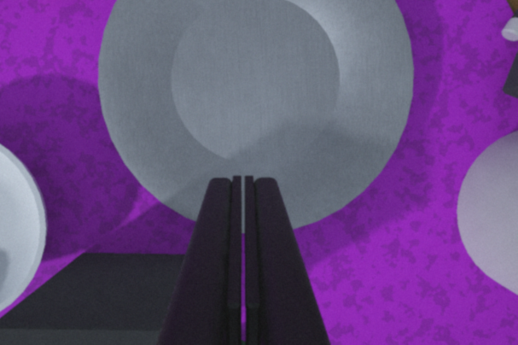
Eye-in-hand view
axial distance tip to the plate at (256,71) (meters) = 0.124
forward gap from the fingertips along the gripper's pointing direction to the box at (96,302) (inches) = 1.4
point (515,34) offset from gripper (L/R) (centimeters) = right: 14.6
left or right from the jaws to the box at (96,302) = left
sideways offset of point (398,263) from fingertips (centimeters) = right: 8.8
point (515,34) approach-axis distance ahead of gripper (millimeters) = 125
